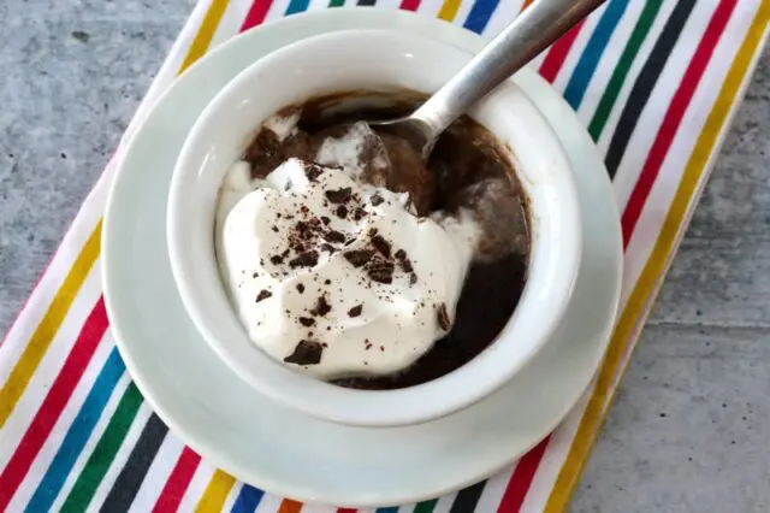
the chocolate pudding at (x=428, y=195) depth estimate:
443mm
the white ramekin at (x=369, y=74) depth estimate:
434mm
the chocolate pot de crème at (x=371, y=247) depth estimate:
414mm
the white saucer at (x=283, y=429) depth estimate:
437mm
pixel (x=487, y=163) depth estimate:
442mm
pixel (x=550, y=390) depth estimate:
443mm
